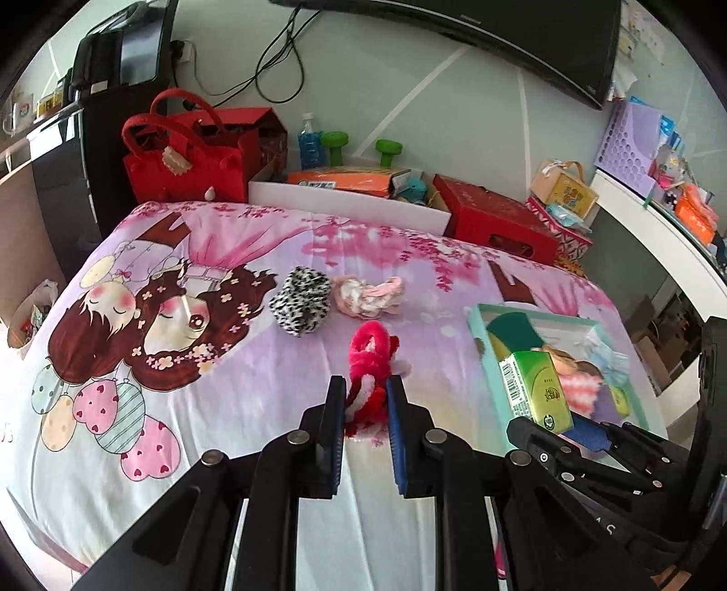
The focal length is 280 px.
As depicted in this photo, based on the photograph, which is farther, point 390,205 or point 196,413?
point 390,205

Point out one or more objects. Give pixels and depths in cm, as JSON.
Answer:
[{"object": "leopard scrunchie", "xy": [300, 300], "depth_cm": 25.7}, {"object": "bed", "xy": [255, 409], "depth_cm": 21.8}, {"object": "red fluffy toy", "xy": [370, 359], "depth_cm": 12.6}]

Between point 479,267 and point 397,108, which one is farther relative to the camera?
point 397,108

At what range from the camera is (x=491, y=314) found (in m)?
0.337

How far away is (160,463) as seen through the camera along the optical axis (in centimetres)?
16.1

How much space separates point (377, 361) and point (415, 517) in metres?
0.154

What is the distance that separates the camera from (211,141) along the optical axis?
1.301 feet

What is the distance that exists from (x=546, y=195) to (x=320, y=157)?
0.683 m

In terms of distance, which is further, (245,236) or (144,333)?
(245,236)

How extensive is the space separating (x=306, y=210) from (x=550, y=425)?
0.511 m

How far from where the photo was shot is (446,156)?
27.85 inches

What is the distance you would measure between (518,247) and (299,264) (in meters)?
0.548

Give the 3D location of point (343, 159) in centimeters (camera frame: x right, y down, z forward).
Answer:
(-5.3, -44.2, 72.0)

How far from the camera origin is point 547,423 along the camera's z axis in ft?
0.444

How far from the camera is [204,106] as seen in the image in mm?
315

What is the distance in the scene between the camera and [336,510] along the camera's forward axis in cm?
17.3

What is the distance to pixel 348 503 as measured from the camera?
0.588 ft

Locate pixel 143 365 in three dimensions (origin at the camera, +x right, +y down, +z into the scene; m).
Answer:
(-0.222, 0.054, 0.215)
